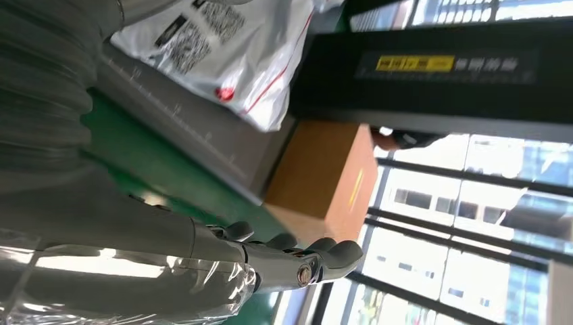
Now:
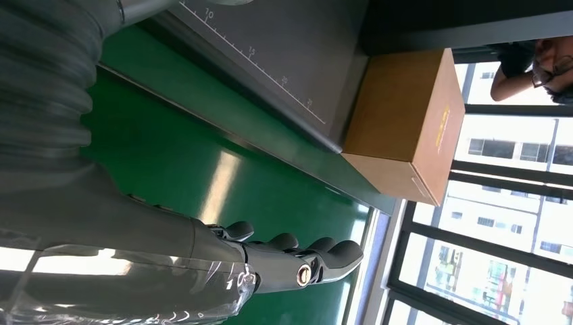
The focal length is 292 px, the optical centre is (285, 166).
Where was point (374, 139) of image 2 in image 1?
[293, 194]
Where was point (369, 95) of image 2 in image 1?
[293, 153]
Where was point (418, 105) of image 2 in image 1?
[334, 168]
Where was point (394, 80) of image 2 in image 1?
[316, 143]
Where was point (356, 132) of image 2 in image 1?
[278, 186]
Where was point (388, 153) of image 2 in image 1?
[305, 209]
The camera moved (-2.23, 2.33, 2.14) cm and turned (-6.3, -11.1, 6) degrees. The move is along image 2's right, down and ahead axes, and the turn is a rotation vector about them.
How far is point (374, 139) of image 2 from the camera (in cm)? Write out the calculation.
Same point in image 1: (293, 194)
Lens distortion: small
With the camera's turn undone = (293, 194) rotated by (6.3, 11.1, -6) degrees = (352, 158)
Parallax in x = 352 − 374 = -22 px
Pixels from centre = 352 − 285 = 67 px
Depth = (focal length × move right − pixels from centre × move ahead) ÷ parallax = (292 × (-2.23) − 67 × 2.14) ÷ (-22) = (-651.16 − 143.38) ÷ (-22) = -794.54 ÷ (-22) = 36.1 cm
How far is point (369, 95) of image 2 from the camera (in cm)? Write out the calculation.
Same point in image 1: (293, 153)
Lens distortion: small
With the camera's turn undone = (293, 153) rotated by (6.3, 11.1, -6) degrees = (348, 116)
Parallax in x = 348 − 369 = -21 px
Pixels from centre = 348 − 285 = 63 px
Depth = (focal length × move right − pixels from centre × move ahead) ÷ parallax = (292 × (-2.23) − 63 × 2.14) ÷ (-21) = (-651.16 − 134.82) ÷ (-21) = -785.98 ÷ (-21) = 37.4 cm
